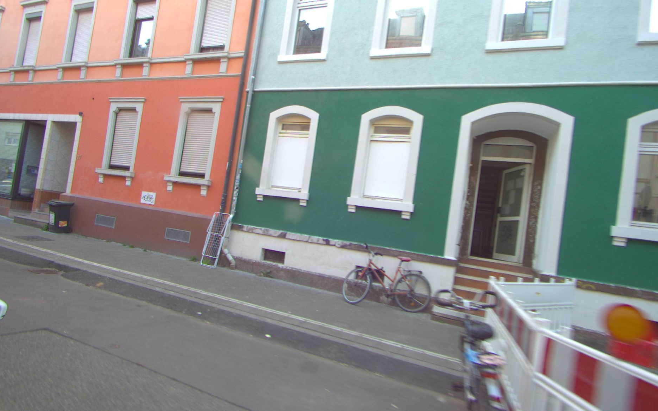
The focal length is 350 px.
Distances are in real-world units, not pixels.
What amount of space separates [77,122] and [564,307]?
13.8 m

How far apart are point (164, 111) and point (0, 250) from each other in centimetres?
486

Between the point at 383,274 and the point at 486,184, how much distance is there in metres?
8.10

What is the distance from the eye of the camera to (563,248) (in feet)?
19.3

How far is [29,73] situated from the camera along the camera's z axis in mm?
12645

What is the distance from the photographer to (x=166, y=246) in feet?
30.4

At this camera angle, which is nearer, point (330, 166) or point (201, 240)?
point (330, 166)

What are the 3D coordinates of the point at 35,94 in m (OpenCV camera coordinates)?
(-10.29, -3.74, 12.48)

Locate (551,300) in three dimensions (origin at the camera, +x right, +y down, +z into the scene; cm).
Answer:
(338, 140, 521)

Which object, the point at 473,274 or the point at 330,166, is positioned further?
the point at 330,166

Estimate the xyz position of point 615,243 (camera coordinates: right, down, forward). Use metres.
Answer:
(4.67, 0.59, 5.60)

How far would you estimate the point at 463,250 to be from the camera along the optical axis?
7.40m

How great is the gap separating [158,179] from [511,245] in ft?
31.1

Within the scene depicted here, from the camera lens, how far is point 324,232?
7.67 metres

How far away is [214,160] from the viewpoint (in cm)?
908

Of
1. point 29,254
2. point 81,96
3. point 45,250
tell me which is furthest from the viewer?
point 81,96

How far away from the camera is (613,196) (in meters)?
5.71

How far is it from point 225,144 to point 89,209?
5.12 meters

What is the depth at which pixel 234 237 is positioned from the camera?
8562 mm

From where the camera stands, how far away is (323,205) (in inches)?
304

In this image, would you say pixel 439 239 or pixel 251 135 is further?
pixel 251 135

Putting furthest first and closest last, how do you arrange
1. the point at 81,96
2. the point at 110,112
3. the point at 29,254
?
the point at 81,96
the point at 110,112
the point at 29,254

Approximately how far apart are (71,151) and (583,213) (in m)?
15.1
